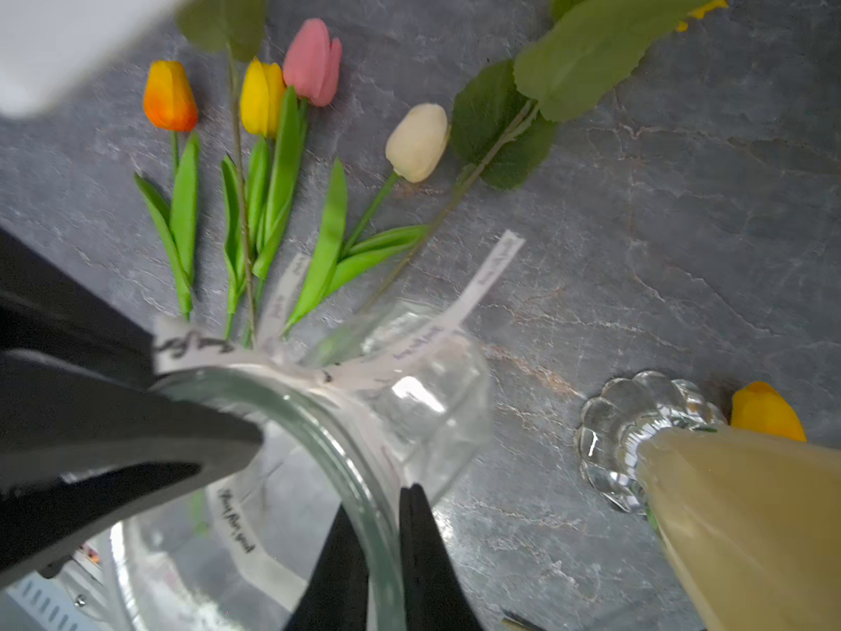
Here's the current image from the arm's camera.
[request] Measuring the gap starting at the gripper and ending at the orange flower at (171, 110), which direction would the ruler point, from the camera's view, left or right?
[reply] left
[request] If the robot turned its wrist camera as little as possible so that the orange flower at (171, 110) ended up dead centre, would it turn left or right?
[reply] left
